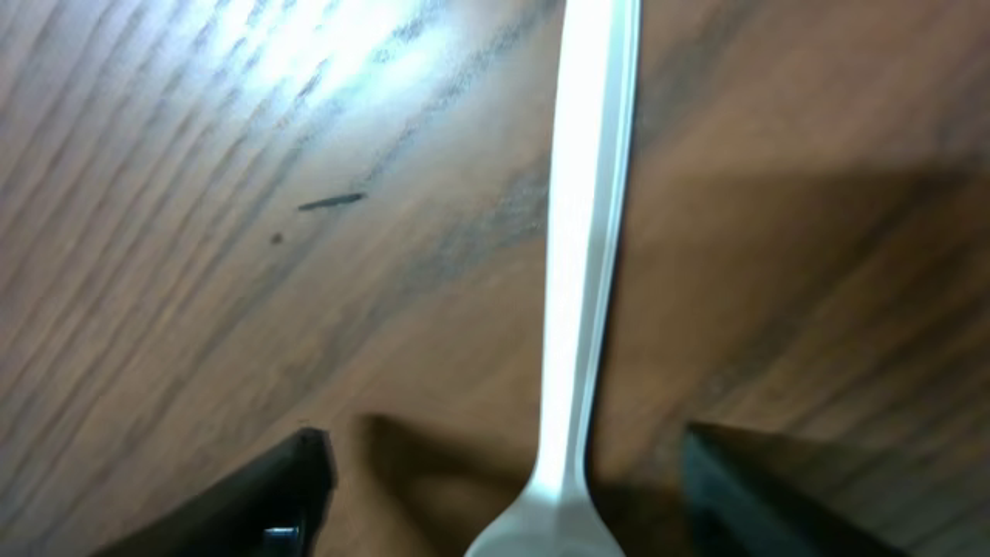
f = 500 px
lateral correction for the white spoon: 1 centimetre to the right
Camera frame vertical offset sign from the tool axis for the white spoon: down
